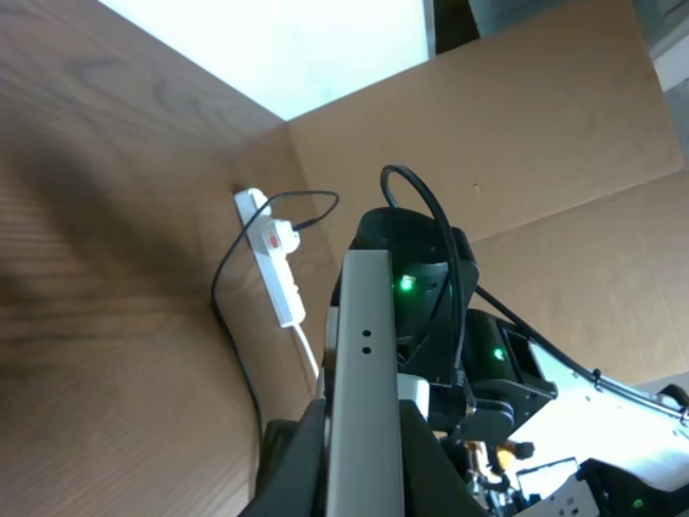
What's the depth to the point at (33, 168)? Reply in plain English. Somewhere near 35.9 centimeters.
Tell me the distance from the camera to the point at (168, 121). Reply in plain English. 57.9 centimeters from the camera.
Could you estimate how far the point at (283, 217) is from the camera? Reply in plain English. That's 86.3 centimeters.
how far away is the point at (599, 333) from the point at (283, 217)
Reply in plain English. Best guess: 69.6 centimeters.
